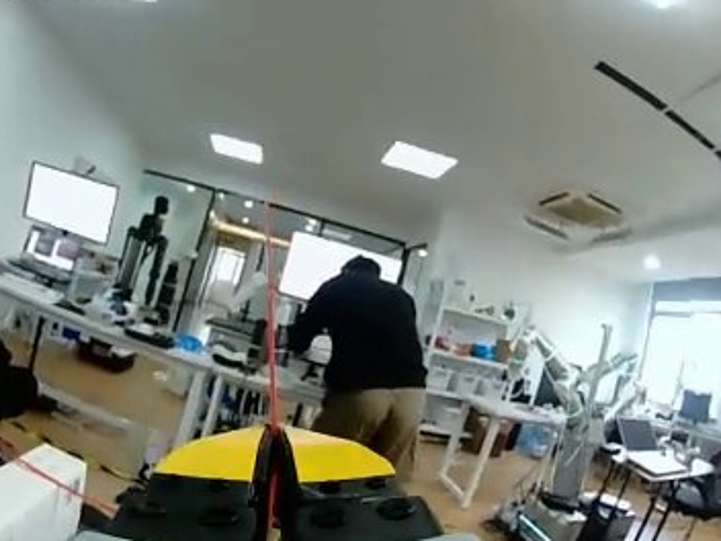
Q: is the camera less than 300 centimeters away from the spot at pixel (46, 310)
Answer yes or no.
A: Yes.
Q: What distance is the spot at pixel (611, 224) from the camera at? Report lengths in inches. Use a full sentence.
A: From the viewpoint of this photo, the spot at pixel (611, 224) is 152.5 inches away.
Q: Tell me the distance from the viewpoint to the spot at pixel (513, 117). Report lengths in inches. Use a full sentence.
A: The spot at pixel (513, 117) appears at a camera distance of 105.5 inches.
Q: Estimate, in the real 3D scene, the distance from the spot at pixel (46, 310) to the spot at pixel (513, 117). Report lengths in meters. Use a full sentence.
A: The spot at pixel (513, 117) lies at a distance from the spot at pixel (46, 310) of about 2.991 meters.
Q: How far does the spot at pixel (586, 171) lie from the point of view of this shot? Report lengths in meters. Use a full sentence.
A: The depth of the spot at pixel (586, 171) is 3.043 meters.
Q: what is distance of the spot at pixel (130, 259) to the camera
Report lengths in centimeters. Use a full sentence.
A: The depth of the spot at pixel (130, 259) is 358.0 centimeters.
